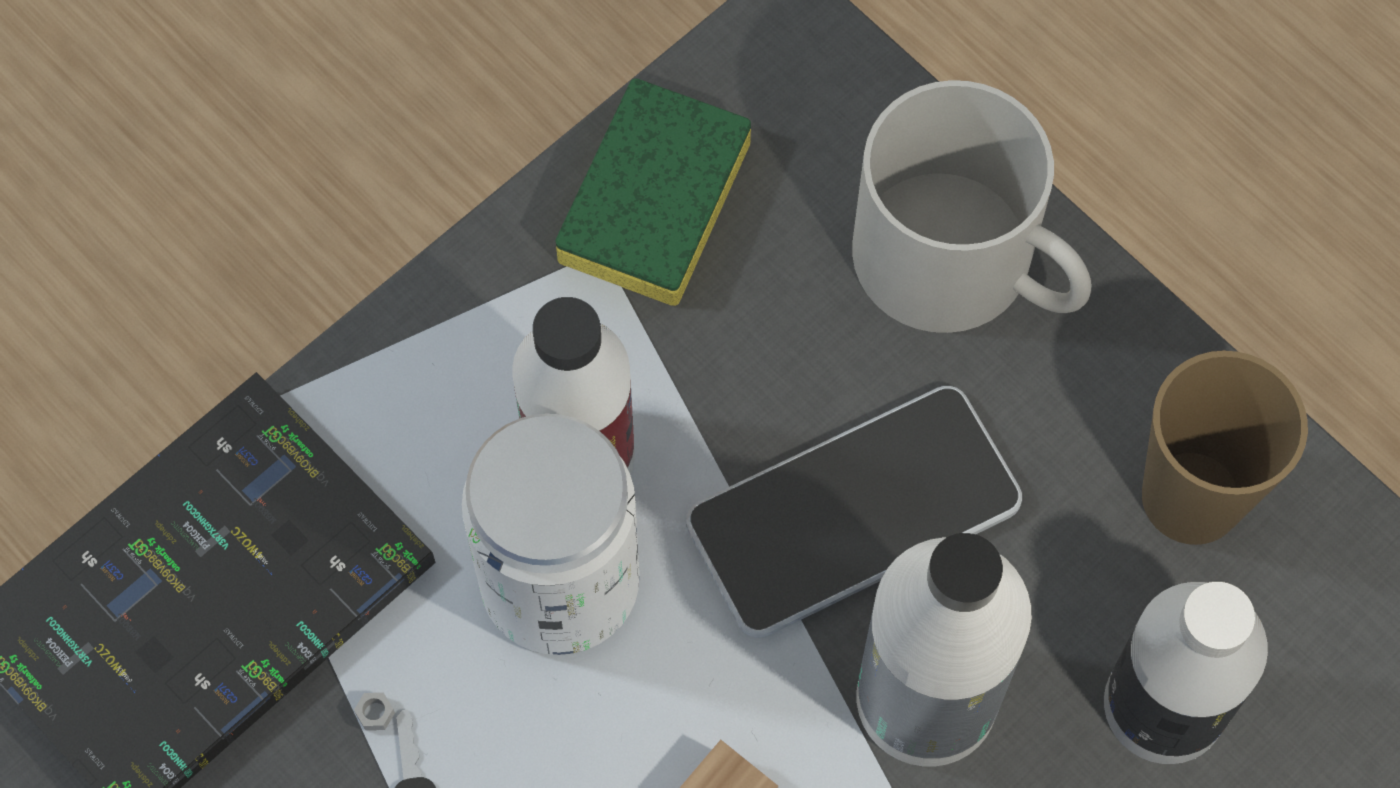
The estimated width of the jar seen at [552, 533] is 0.07 meters.
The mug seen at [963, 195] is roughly 0.10 meters across.
